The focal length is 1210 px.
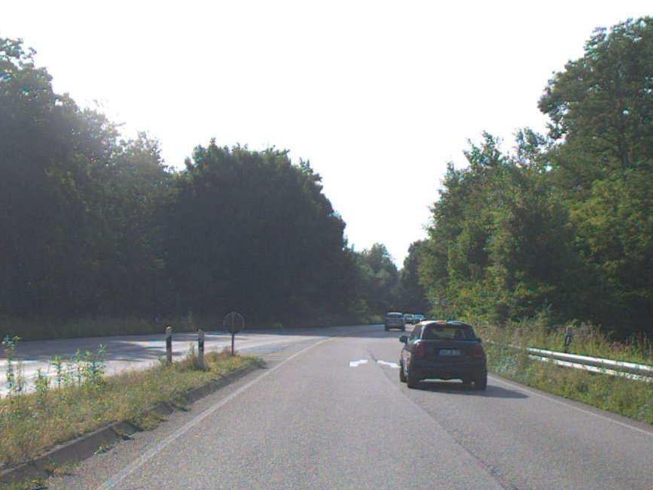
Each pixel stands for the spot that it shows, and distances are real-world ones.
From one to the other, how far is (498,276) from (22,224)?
23.3 m

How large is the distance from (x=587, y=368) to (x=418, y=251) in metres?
53.5

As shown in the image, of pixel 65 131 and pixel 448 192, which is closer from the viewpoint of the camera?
pixel 65 131

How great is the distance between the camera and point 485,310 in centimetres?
5085

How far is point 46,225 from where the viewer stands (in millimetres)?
59535

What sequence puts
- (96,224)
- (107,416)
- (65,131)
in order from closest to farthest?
(107,416) < (65,131) < (96,224)

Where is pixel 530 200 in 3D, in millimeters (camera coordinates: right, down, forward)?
(9034, -1879, 53716)

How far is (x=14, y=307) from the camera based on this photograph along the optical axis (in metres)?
66.7

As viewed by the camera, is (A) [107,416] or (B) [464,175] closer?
(A) [107,416]

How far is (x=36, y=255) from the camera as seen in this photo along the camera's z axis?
69.3 metres

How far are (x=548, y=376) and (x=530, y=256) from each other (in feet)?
82.3

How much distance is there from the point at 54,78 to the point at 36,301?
50.1 ft

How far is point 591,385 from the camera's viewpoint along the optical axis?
23672 millimetres

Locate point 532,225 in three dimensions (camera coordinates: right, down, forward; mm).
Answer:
(8965, -826, 52793)

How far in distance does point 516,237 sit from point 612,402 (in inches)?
1254

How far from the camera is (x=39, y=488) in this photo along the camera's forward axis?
34.3ft

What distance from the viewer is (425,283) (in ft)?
258

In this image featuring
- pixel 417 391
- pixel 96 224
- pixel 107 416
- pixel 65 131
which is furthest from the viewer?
pixel 96 224

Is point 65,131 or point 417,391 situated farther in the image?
point 65,131

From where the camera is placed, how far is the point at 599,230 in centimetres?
6640

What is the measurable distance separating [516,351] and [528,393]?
18.7 ft

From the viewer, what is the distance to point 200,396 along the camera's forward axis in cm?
2218

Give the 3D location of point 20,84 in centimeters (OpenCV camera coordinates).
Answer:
(-1499, -749, 6026)
